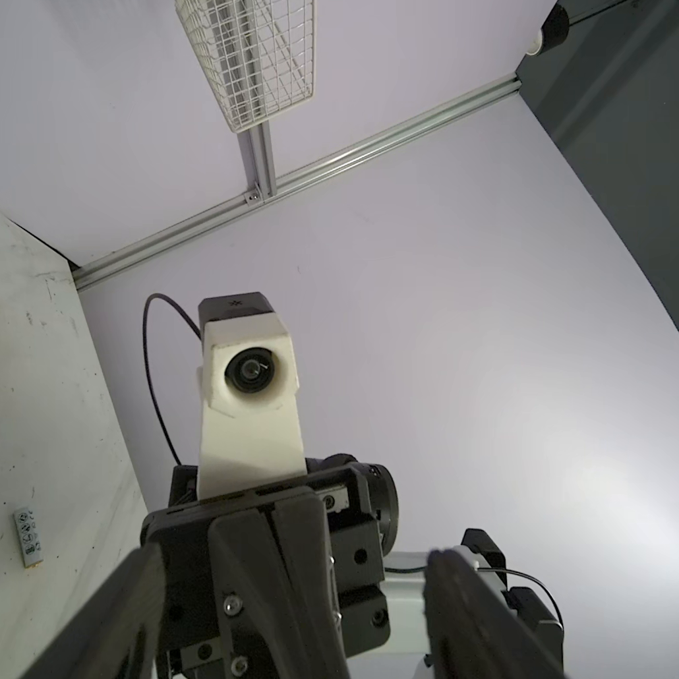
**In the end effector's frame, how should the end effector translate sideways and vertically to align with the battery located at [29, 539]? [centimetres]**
Shift 24.2 centimetres left and 25.4 centimetres down.

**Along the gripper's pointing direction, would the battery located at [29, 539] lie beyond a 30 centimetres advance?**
no

